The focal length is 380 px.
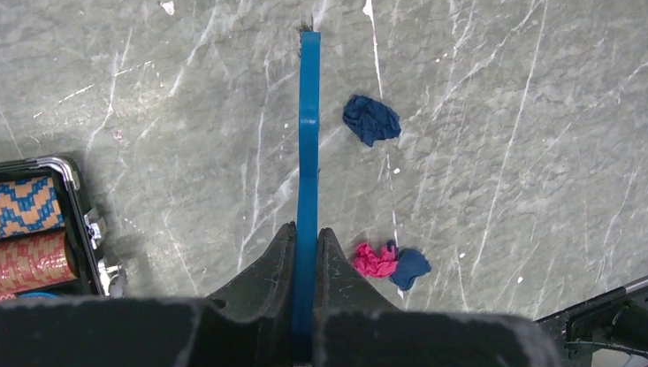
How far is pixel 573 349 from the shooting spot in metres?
0.545

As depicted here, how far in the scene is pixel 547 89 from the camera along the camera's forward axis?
448 millimetres

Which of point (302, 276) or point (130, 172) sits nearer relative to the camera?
point (302, 276)

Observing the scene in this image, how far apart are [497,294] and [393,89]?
299 millimetres

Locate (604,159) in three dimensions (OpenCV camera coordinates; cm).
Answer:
(37.3, -3.2, 50.0)

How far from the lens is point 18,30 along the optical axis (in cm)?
28.3

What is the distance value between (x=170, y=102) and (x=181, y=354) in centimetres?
32.0

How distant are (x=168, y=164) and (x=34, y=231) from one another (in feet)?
0.355

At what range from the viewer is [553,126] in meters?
0.462

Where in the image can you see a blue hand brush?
[308,133]

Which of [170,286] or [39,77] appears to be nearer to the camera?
[39,77]

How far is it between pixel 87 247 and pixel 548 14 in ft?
1.690

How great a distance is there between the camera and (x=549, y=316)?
528mm

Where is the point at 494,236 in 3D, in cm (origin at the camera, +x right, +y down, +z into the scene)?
(21.0, 6.5, 46.6)

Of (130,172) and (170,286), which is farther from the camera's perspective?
(170,286)

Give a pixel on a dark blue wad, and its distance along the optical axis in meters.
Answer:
(371, 118), 0.361 meters

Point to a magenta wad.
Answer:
[375,261]

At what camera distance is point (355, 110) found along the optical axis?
0.365 meters

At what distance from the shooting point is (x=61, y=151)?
307 millimetres

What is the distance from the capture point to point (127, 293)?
13.37 inches
